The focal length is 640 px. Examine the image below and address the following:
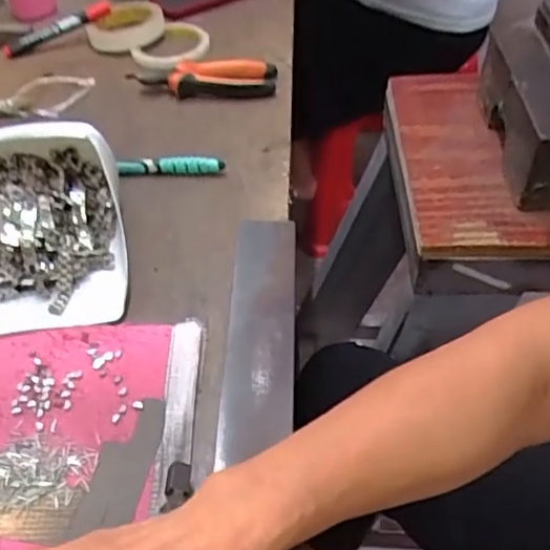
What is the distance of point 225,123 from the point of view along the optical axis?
672 mm

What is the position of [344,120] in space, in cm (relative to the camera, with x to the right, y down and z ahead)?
(14.2, -31.9, 135.2)

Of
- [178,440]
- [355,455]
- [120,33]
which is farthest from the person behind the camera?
[120,33]

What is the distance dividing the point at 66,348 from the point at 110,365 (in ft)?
0.127

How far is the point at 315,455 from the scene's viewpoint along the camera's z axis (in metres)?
0.333

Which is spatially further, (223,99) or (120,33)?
(120,33)

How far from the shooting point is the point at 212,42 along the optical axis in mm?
835

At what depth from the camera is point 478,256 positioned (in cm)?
60.4

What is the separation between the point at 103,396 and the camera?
0.430 metres

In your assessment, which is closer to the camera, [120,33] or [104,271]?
[104,271]

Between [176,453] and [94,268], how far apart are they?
18.6 centimetres

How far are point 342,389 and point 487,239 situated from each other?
21.5 cm

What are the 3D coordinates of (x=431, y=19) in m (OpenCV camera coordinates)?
(0.280, -0.460, 1.198)

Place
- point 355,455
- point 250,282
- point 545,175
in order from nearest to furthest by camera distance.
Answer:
point 355,455 → point 250,282 → point 545,175

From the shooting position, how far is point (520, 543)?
51.4 cm

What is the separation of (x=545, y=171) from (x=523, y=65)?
0.379 feet

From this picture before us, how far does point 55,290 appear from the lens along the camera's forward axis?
0.495 m

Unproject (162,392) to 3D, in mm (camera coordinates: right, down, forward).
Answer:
(-77, 80, 431)

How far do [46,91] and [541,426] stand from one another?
65.3cm

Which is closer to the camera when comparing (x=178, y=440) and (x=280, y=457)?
(x=280, y=457)

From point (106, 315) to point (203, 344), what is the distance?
0.082 m

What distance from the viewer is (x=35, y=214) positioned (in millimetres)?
513

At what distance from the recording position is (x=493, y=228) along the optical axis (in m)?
0.607
